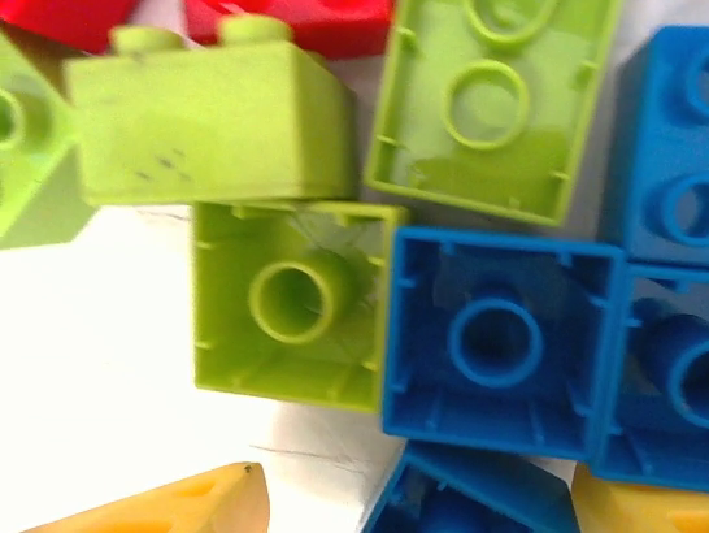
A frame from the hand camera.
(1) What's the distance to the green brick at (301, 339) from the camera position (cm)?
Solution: Its depth is about 8.0 centimeters.
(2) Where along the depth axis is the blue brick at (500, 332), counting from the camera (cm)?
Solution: I'd say 8.7 centimeters.
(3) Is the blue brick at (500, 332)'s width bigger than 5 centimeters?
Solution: No.
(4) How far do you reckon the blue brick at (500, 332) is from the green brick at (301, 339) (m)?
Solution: Close to 0.033 meters.
